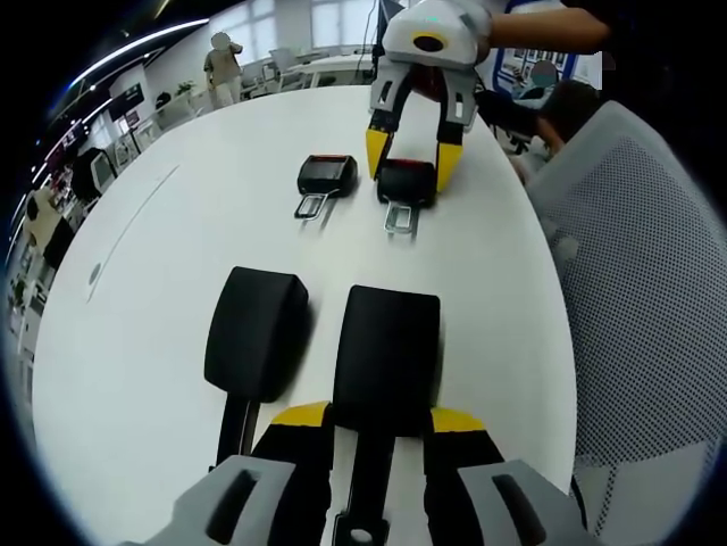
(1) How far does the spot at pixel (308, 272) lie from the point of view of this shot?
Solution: 0.172 metres
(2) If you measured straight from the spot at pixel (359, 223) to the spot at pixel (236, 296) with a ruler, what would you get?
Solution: 0.115 metres
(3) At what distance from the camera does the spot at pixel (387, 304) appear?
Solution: 0.124 metres
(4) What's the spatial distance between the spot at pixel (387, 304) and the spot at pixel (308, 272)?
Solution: 0.076 metres
